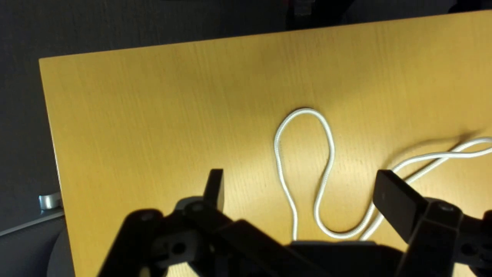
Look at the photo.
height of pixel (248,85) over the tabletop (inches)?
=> 0.0
